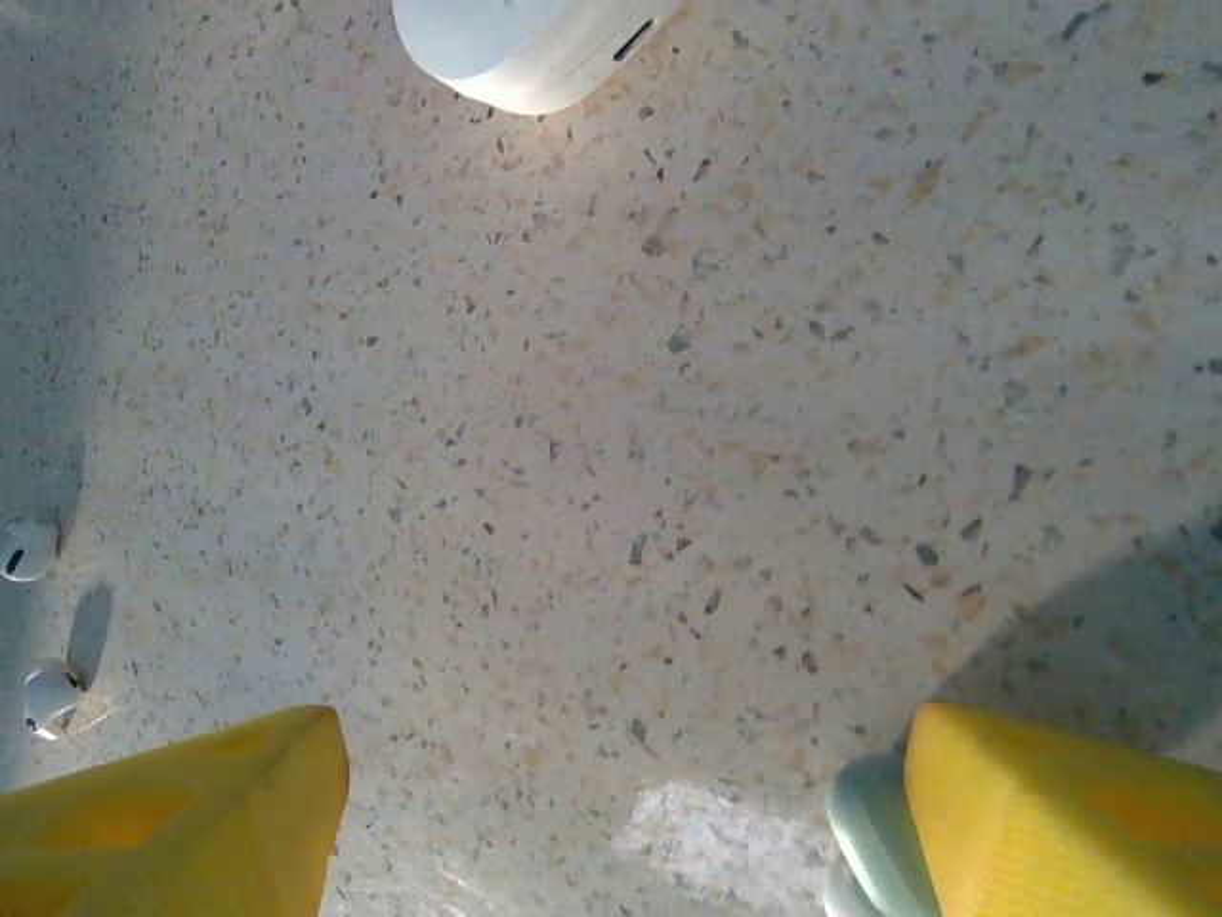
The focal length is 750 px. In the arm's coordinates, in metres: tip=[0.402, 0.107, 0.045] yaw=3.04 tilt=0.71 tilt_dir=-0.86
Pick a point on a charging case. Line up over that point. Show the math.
Charging case: at (520, 56)
Going straight down, the gripper lands at: (735, 678)
Gap right in the picture ≈ -0.023 m
Gap up in the picture ≈ 0.097 m
Picture right, in the arm's axes = (cos(yaw), sin(yaw)) = (cos(3.04), sin(3.04)) = (-0.995, 0.101)
Picture up, in the arm's axes = (-sin(yaw), cos(yaw)) = (-0.101, -0.995)
Move = gap right × picture right + gap up × picture up = -0.023 × (-0.995, 0.101) + 0.097 × (-0.101, -0.995) = (0.013, -0.099) m
Target = tip + move = (0.402, 0.107) + (0.013, -0.099) = (0.415, 0.008) m
Distance to move = √(0.013² + (-0.099)²) = 0.100 m
Lined up to begin with (within 0.02 m)? 0.100 ≥ 0.02, so no
